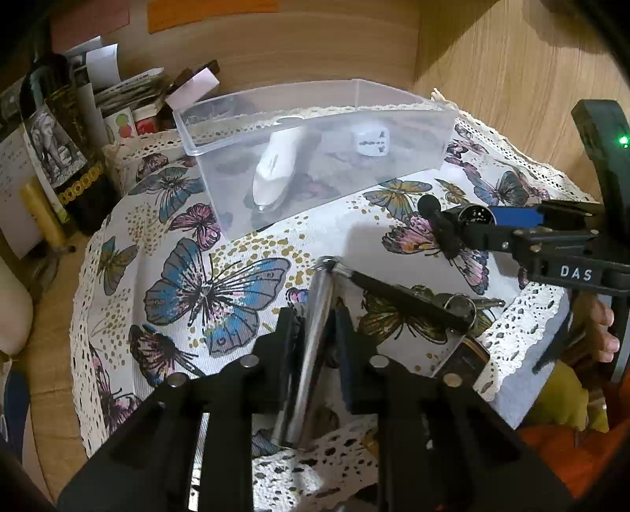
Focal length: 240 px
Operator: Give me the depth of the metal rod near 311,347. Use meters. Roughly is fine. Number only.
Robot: 0.10
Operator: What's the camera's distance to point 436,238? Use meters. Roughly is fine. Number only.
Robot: 0.17
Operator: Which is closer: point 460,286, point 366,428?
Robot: point 366,428
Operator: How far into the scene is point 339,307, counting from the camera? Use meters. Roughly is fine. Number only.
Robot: 0.12
